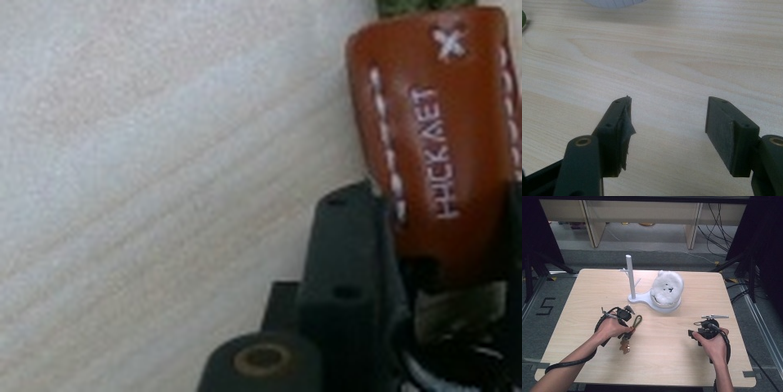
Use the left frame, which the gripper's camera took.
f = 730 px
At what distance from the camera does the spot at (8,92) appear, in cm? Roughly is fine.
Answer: It's roughly 11 cm from the lens.
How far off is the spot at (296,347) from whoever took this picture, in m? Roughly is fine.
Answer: About 0.07 m from the camera.
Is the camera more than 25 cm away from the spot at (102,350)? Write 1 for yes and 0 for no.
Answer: 0
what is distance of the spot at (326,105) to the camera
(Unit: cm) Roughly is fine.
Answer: I'd estimate 11 cm.
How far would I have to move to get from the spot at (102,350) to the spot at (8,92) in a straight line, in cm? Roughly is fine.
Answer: ~4 cm
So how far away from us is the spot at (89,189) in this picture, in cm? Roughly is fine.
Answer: It's roughly 11 cm from the lens.
